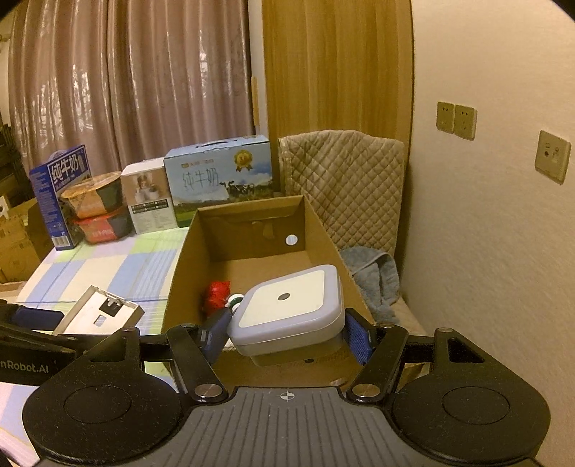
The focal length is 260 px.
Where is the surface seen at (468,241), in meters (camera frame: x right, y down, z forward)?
(0.513, -0.021, 0.637)

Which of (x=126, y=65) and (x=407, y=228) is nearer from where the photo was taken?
(x=407, y=228)

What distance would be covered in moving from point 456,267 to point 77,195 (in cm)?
109.8

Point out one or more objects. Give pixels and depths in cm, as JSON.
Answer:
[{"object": "square white lidded container", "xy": [287, 305], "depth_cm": 12.9}]

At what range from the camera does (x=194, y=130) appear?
143.6 cm

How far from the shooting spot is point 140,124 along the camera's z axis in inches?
51.59

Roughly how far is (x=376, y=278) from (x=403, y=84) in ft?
2.184

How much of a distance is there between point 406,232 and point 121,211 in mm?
984

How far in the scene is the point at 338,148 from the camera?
0.773 meters

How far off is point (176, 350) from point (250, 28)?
1.648 m

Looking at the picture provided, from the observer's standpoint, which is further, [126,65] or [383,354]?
[126,65]

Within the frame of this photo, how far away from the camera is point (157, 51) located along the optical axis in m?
1.135

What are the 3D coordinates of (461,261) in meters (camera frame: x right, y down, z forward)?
(0.517, 0.037, 0.675)

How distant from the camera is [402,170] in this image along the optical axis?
0.813m

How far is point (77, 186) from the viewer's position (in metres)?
0.589

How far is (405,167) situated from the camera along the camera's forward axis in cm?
90.5

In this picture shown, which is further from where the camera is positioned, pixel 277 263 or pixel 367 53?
pixel 367 53

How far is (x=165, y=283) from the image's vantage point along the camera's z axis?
1.678 feet
